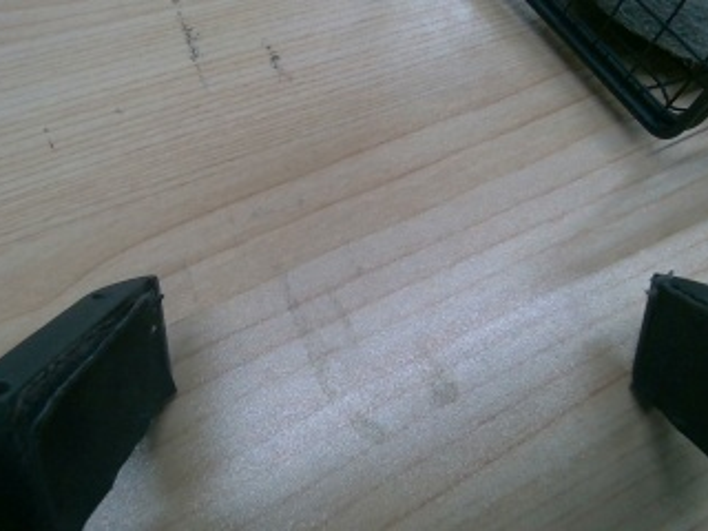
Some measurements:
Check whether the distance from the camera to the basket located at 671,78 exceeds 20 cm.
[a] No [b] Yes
[a]
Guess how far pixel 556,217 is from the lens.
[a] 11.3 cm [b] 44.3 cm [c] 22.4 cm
[a]
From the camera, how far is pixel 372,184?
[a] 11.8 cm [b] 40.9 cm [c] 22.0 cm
[a]
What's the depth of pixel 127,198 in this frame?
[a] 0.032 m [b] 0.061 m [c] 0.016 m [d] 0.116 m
[d]
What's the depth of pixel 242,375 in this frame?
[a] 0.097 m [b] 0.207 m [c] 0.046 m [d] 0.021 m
[a]
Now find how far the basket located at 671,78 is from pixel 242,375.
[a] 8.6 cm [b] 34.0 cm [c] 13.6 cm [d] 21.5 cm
[c]
